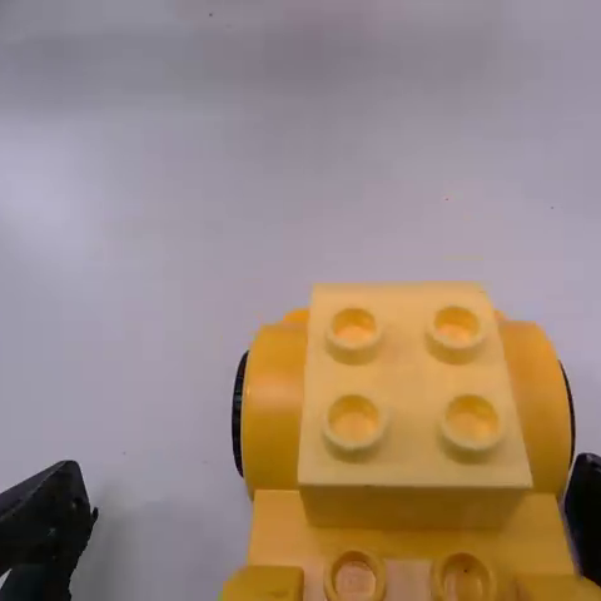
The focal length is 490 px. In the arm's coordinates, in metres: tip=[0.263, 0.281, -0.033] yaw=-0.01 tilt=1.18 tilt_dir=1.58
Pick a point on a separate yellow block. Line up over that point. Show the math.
Separate yellow block: at (413, 438)
Spot straight below the gripper: (328, 486)
Error right in the picture ≈ 0.014 m
Error up in the picture ≈ -0.005 m (measured in the arm's xy plane; from this camera angle, the point appears above the landing spot)
Picture right, in the arm's axes = (cos(yaw), sin(yaw)) = (cos(-0.01), sin(-0.01)) = (1.000, -0.010)
Picture up, in the arm's axes = (-sin(yaw), cos(yaw)) = (0.010, 1.000)
Move = error right × picture right + error up × picture up = 0.014 × (1.000, -0.010) + (-0.005) × (0.010, 1.000) = (0.014, -0.005) m
New position = tip + move = (0.263, 0.281) + (0.014, -0.005) = (0.277, 0.276) m
Distance to move = √(0.014² + (-0.005)²) = 0.015 m
Lined up already (within 0.02 m)? 0.015 < 0.02, so yes
